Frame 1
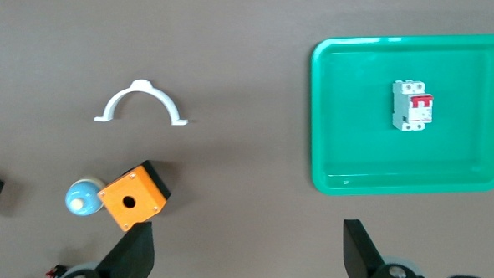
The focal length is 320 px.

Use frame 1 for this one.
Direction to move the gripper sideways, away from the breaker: left.
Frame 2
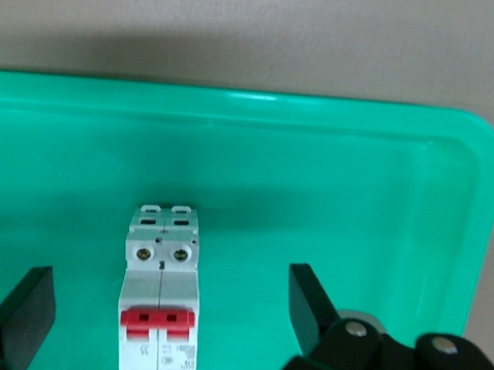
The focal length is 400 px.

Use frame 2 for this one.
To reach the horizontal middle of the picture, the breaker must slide right.
